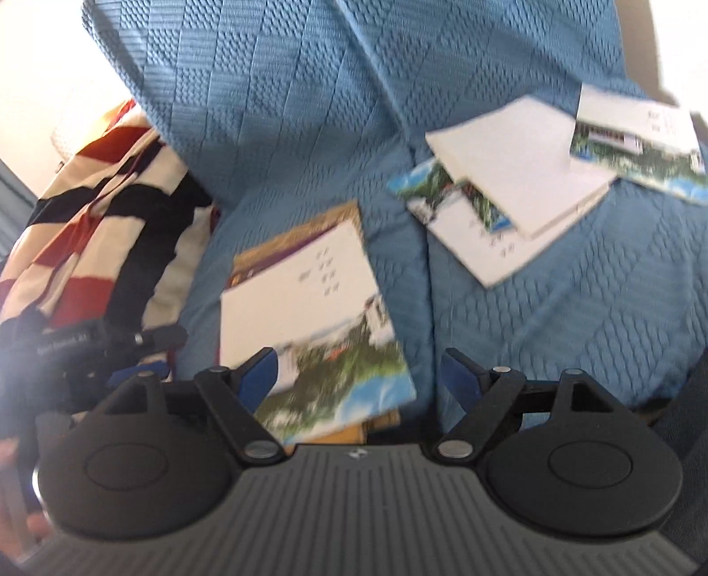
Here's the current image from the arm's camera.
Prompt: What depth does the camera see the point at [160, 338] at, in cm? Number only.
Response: 18.8

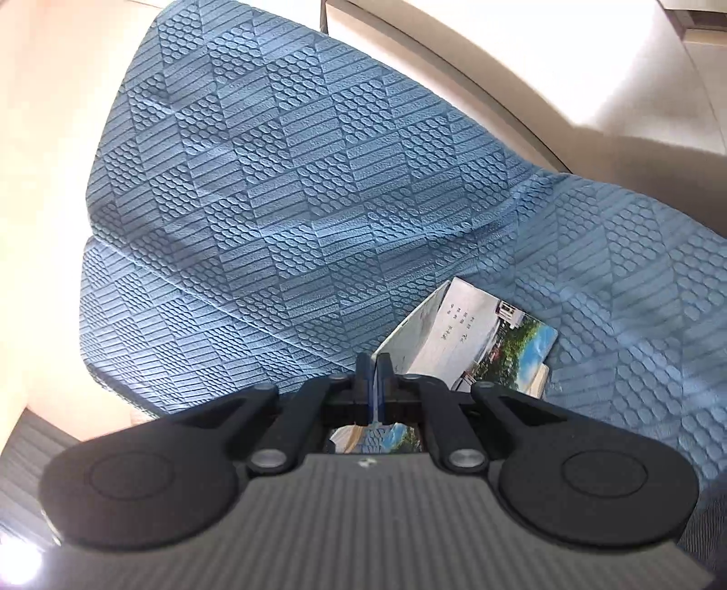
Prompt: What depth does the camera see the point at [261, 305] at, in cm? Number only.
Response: 38.5

